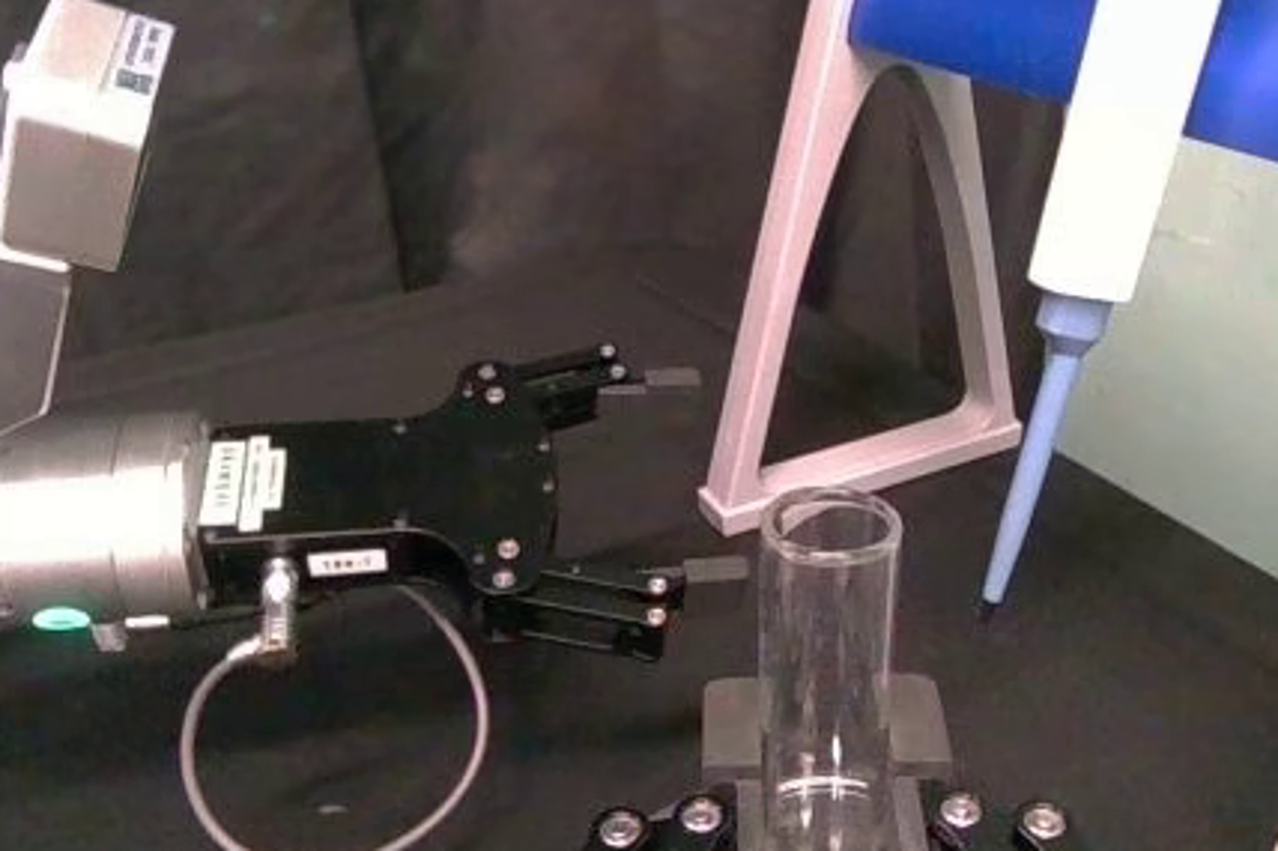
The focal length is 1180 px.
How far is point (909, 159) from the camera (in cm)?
90.0
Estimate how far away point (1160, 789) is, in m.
0.389
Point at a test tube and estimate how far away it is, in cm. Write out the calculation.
Location: (807, 524)
Opposite edges: (766, 720), (888, 719)
Span in the image = √((888 − 766)² + (720 − 719)²) = 122 px
True span ≈ 1.5 cm
Depth = focal length × true span ÷ span in the image = 1180 × 1.5 ÷ 122 = 14.5 cm
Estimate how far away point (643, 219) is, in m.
0.830
